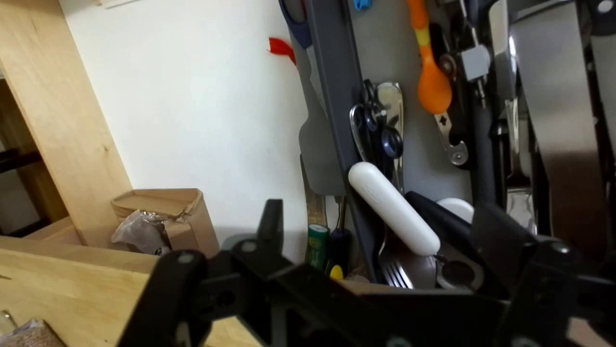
the grey utensil tray at (337, 96) camera depth: 30.7 cm
camera depth of the white handle at (394, 210): 31.1 cm
larger camera distance the point at (193, 176) or the point at (467, 174): the point at (193, 176)
